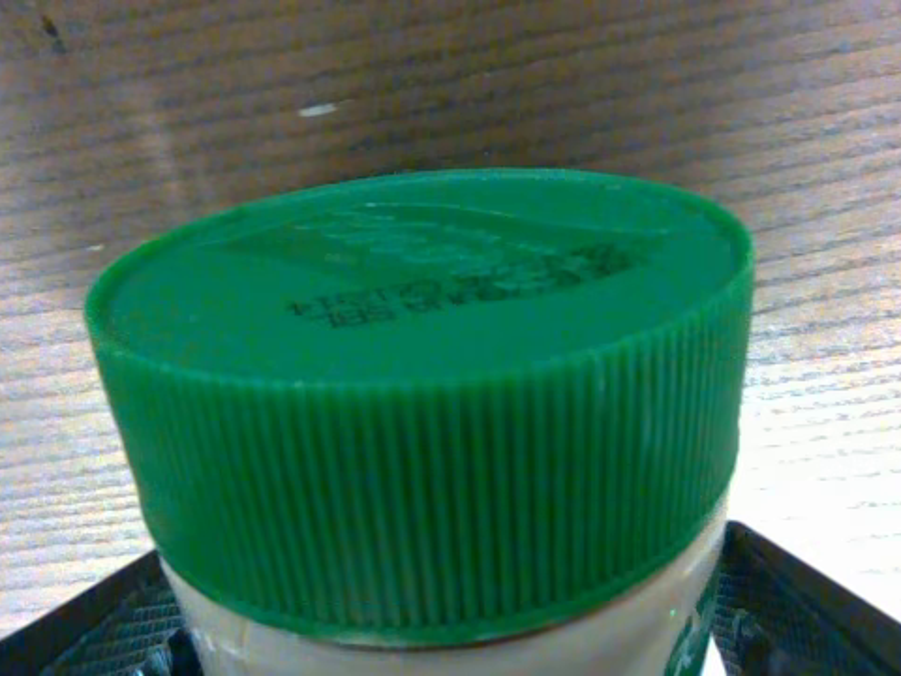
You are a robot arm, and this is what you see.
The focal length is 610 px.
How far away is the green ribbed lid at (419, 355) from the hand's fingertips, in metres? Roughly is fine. 0.05
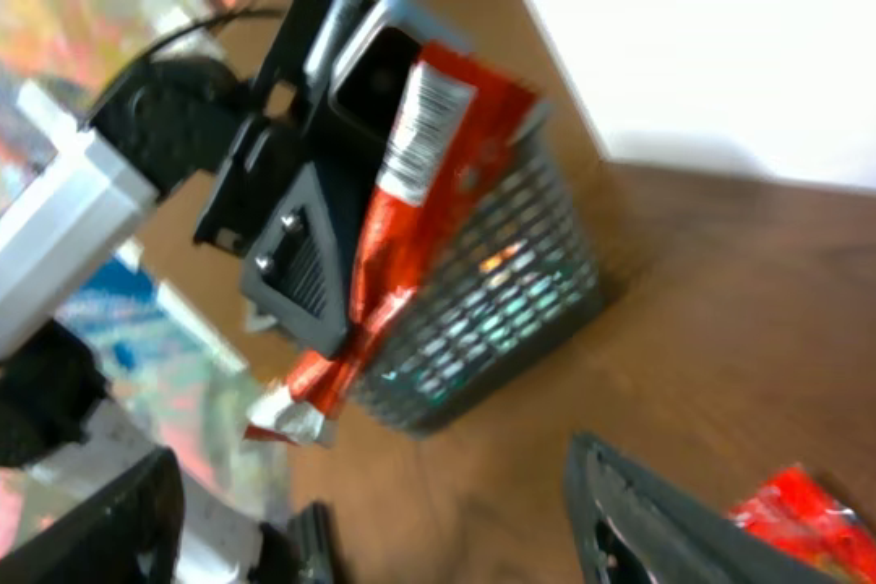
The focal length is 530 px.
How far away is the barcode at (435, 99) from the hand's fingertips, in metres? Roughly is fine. 0.09
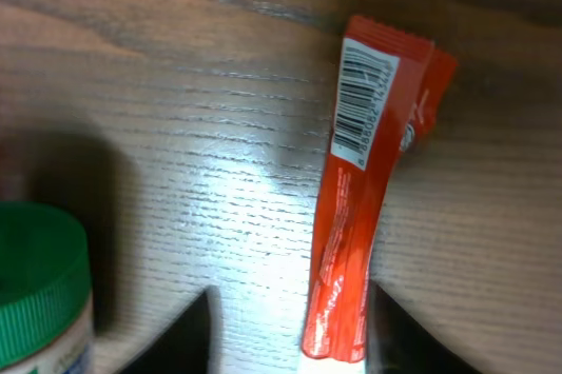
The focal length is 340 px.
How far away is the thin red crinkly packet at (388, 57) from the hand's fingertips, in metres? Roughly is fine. 0.07
